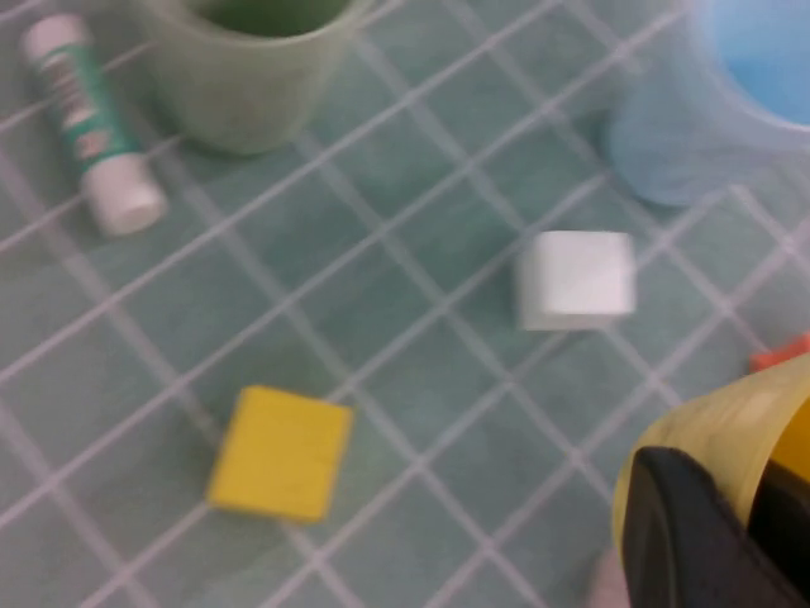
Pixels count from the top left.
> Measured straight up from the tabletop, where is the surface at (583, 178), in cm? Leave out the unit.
0
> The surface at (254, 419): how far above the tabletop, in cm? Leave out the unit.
4
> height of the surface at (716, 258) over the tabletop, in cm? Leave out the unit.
0
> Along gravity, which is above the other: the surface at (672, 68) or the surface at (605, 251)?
surface at (672, 68)
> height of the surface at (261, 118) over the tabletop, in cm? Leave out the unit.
4
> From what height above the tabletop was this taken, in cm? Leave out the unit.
28
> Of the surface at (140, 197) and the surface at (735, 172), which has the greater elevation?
surface at (735, 172)
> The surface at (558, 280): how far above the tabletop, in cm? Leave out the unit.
3
